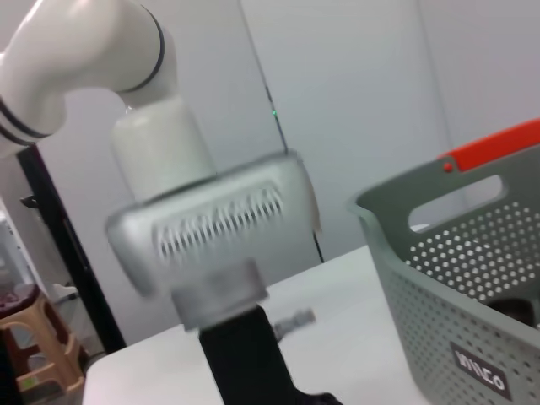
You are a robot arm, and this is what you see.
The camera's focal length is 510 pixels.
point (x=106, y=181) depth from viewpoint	83 cm.
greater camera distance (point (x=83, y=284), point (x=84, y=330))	Point (x=84, y=330).
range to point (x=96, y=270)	87 cm.
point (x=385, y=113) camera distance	88 cm.
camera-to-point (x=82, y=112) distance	80 cm.
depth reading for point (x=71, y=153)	81 cm.
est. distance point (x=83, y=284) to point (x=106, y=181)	30 cm.
